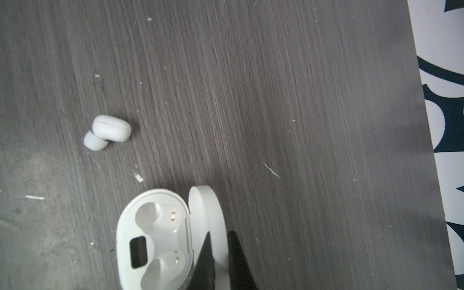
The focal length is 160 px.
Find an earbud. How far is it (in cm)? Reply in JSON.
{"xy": [110, 128], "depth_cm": 10.5}
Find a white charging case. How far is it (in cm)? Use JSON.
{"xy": [162, 231], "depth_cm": 10.6}
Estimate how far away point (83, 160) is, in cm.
10.9
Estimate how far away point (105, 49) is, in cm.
11.8
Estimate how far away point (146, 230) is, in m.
0.103
